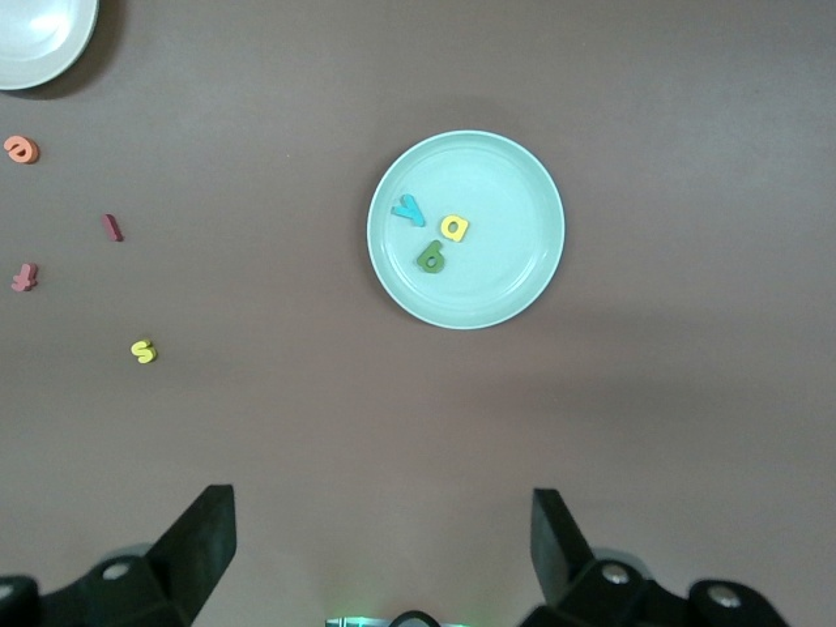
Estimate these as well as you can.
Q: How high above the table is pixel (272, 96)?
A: Roughly 0 cm
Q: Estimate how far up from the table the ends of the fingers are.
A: Roughly 39 cm
